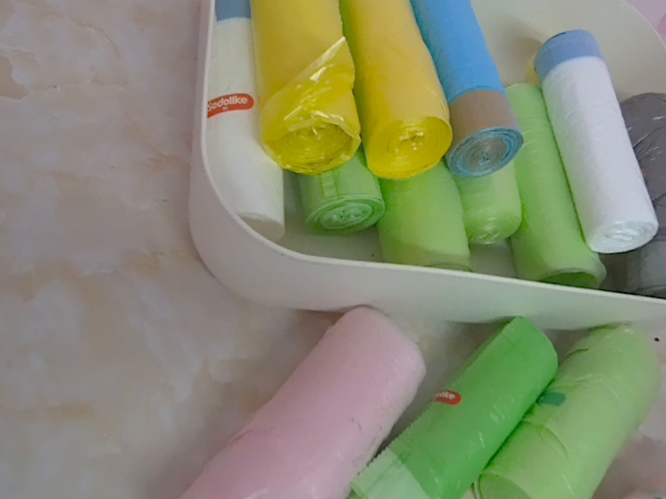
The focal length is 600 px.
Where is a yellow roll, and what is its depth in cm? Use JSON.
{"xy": [305, 70], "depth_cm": 29.2}
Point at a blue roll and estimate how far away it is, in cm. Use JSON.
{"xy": [484, 121], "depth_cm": 33.0}
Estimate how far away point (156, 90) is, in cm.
34.7
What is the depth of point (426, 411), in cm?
30.2
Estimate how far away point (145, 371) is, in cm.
27.8
